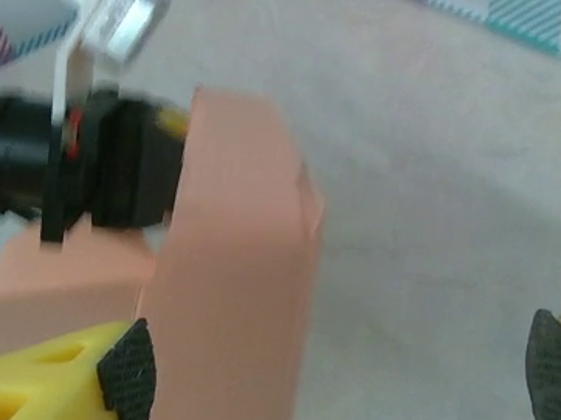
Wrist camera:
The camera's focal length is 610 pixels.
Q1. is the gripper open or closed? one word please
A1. open

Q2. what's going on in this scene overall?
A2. it's a blurry view looking down at a pale, greyish surface. a salmon-pink object stands out left of centre, with a dark black item beside it and a bit of teal and white striped material in the top right corner. parts of the gripper show at the lower left and right edges, with yellow and black textured pads.

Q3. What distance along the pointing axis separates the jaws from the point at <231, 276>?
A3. ~4.7 centimeters

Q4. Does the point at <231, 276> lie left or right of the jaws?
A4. left

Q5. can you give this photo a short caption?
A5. a blurry close-up of a salmon-pink object next to a black item on a pale surface.

